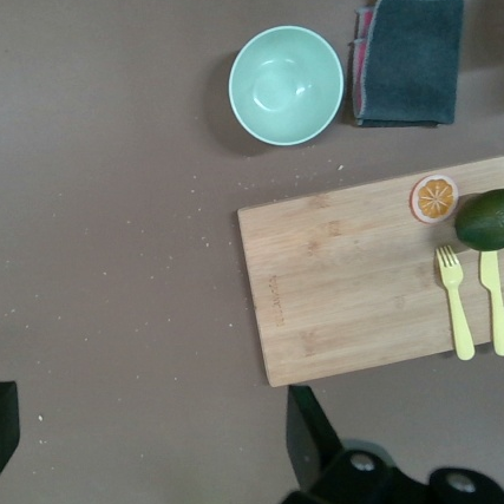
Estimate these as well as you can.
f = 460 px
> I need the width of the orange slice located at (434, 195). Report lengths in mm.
56 millimeters
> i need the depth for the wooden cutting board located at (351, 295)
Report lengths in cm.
56.7 centimeters
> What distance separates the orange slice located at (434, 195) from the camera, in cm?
53.9 centimeters
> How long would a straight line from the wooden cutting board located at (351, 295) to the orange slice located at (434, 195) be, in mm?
155 millimeters
